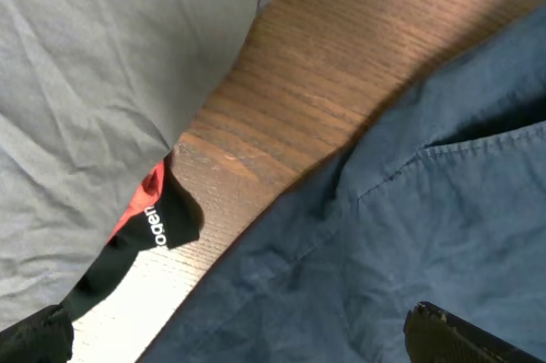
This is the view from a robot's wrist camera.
* **fingertips to the black garment seen at (165, 227):** 5.7 inches
* **TCP lateral offset to the grey garment seen at (48, 91):** 4.3 inches to the left
* **Vertical gripper aim correction toward the grey garment seen at (48, 91) (wrist cam):** up
